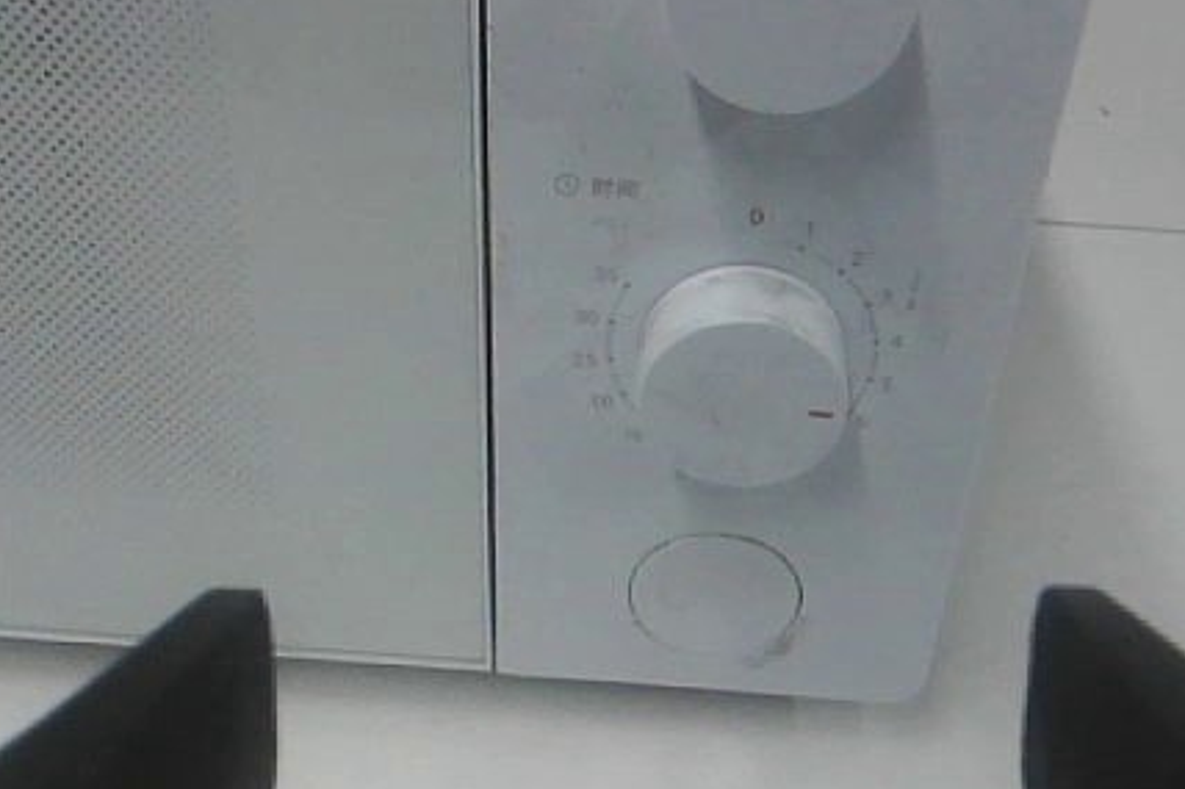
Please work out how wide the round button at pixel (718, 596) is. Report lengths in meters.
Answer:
Approximately 0.036 m.
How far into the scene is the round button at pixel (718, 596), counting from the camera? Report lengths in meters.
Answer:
It's roughly 0.287 m from the lens.
